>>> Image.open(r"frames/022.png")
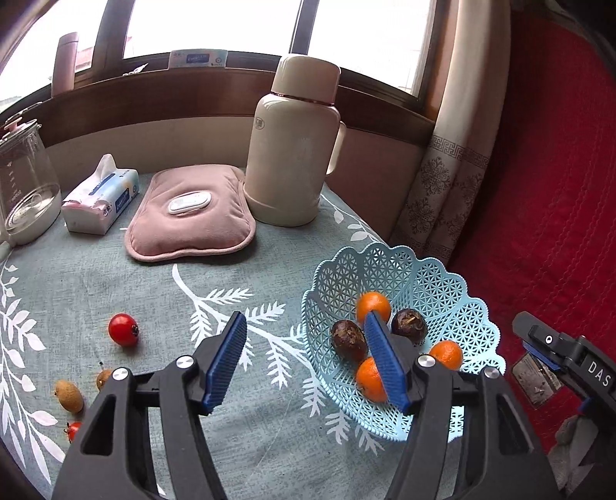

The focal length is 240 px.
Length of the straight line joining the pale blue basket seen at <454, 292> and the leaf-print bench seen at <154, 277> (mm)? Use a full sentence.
The vector from the pale blue basket seen at <454, 292> to the leaf-print bench seen at <154, 277> has a length of 343 mm.
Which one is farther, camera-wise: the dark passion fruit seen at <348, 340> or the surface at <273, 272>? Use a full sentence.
Between the surface at <273, 272> and the dark passion fruit seen at <348, 340>, the one that lies farther from the camera is the surface at <273, 272>.
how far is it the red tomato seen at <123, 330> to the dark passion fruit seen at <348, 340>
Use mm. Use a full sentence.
Going straight from the red tomato seen at <123, 330> to the dark passion fruit seen at <348, 340> covers 192 mm.
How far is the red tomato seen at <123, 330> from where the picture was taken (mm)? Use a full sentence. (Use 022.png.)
From the lens, the red tomato seen at <123, 330> is about 149 mm away.
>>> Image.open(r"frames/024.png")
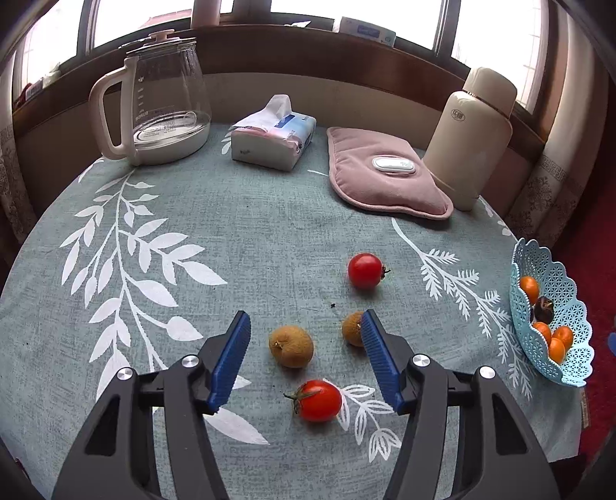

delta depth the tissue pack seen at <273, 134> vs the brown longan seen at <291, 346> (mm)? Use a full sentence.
The tissue pack seen at <273, 134> sits deeper in the scene than the brown longan seen at <291, 346>, by 138 mm.
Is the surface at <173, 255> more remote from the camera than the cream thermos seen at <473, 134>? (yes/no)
no
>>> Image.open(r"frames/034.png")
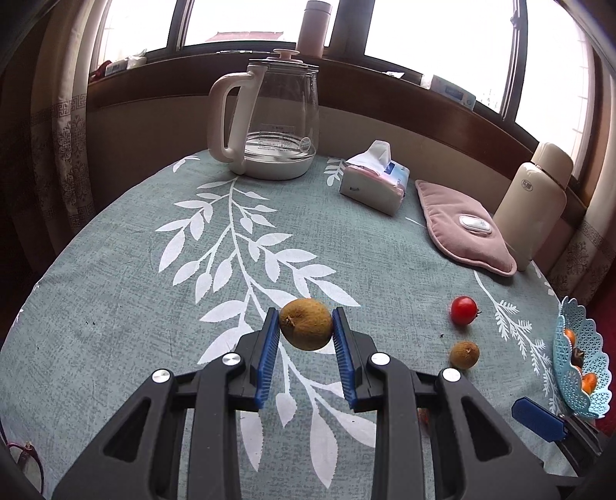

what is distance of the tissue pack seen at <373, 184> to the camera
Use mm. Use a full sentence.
The depth of the tissue pack seen at <373, 184> is 318 mm.
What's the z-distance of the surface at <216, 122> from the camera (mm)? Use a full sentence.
The depth of the surface at <216, 122> is 256 mm.
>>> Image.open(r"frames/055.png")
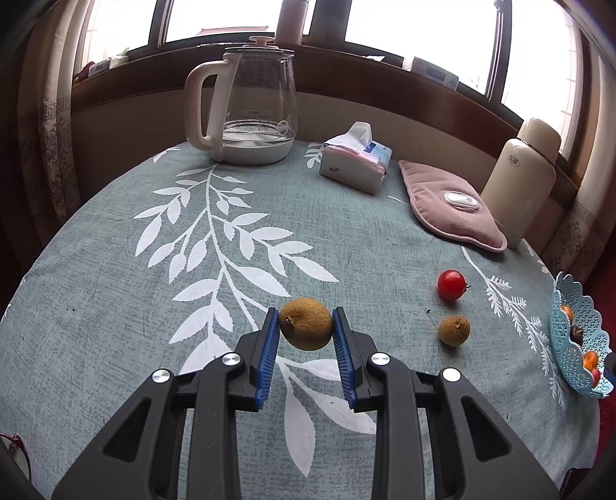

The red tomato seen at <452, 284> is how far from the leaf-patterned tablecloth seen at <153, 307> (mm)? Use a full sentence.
Measured point to point, the leaf-patterned tablecloth seen at <153, 307> and the red tomato seen at <452, 284> are 247 mm apart.
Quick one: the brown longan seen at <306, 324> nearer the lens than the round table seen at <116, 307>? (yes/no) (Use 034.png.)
yes
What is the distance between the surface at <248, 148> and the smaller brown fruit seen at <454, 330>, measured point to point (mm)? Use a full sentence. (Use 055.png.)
The segment joining the surface at <248, 148> and the smaller brown fruit seen at <454, 330> has a length of 337 mm.
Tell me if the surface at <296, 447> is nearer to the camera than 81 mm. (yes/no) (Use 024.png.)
no
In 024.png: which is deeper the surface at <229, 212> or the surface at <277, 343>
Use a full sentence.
Between the surface at <229, 212> and the surface at <277, 343>, the object deeper in the scene is the surface at <229, 212>.
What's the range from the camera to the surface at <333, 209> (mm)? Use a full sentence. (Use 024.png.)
Seen from the camera, the surface at <333, 209> lies at a depth of 251 mm.
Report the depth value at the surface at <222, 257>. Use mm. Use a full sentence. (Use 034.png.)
The camera sees the surface at <222, 257> at a depth of 205 mm.
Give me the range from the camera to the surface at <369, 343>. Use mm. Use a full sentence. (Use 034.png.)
The surface at <369, 343> has a depth from the camera of 90 mm.
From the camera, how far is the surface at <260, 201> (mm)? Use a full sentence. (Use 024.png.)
Measured from the camera, the surface at <260, 201> is 242 mm away.
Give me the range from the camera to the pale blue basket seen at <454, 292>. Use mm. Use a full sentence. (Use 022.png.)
The pale blue basket seen at <454, 292> has a depth from the camera of 242 mm.
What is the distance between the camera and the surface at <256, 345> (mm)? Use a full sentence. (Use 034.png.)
The surface at <256, 345> appears at a camera distance of 88 mm.
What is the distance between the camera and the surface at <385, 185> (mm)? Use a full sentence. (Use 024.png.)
By my estimate, the surface at <385, 185> is 264 mm from the camera.
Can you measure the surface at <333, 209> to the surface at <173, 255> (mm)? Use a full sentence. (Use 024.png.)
A string stretched from the surface at <333, 209> to the surface at <173, 255> would measure 167 mm.
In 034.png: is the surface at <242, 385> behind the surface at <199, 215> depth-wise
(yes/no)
no
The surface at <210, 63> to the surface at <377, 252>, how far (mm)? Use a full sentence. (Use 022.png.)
The surface at <377, 252> lies at a distance from the surface at <210, 63> of about 486 mm.
